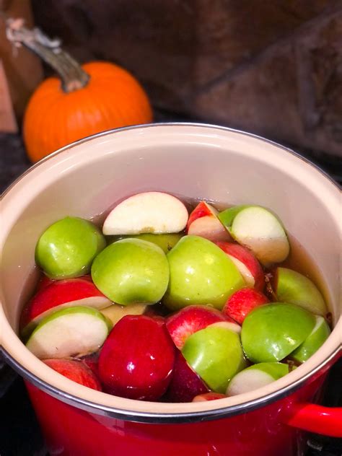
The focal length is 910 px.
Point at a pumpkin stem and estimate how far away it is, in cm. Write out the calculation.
Pixel: (48, 53)
Edge pixels: (7, 19), (86, 84)
Apparent size = √((86 − 7)² + (84 − 19)²) = 102 px
Actual size ≈ 12.1 cm
Distance from the camera = focal length × actual size ÷ apparent size = 910 × 12.1 ÷ 102 = 108.0 cm
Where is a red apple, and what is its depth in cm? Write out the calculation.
Pixel: (60, 300)
Edge pixels: (22, 314), (96, 288)
Apparent size = √((96 − 22)² + (314 − 288)²) = 78 px
Actual size ≈ 6.7 cm
Distance from the camera = focal length × actual size ÷ apparent size = 910 × 6.7 ÷ 78 = 78.2 cm
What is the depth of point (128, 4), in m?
1.157
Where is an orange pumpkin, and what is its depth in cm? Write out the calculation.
Pixel: (76, 96)
Edge pixels: (6, 35), (148, 122)
Apparent size = √((148 − 6)² + (122 − 35)²) = 167 px
Actual size ≈ 19.9 cm
Distance from the camera = focal length × actual size ÷ apparent size = 910 × 19.9 ÷ 167 = 108.4 cm
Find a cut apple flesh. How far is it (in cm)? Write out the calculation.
Pixel: (147, 215)
Edge pixels: (104, 220), (187, 211)
Apparent size = √((187 − 104)² + (220 − 211)²) = 83 px
Actual size ≈ 7.7 cm
Distance from the camera = focal length × actual size ÷ apparent size = 910 × 7.7 ÷ 83 = 84.4 cm
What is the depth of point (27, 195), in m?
0.791
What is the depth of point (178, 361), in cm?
73.3
